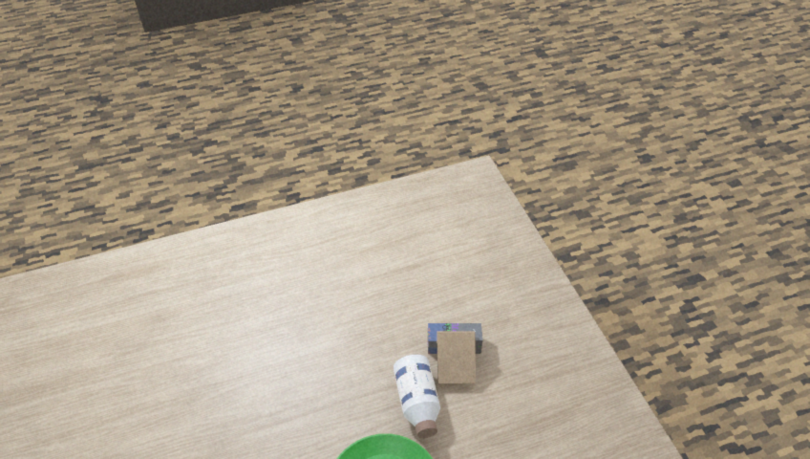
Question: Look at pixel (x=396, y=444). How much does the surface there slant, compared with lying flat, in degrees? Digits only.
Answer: 30

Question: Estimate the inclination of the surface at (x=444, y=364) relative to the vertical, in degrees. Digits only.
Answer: 53

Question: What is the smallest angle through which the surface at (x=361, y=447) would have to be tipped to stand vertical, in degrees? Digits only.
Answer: 60

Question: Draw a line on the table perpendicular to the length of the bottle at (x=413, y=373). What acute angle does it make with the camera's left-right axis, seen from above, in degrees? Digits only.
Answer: 11

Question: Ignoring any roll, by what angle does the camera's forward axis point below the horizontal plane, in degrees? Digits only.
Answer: 48

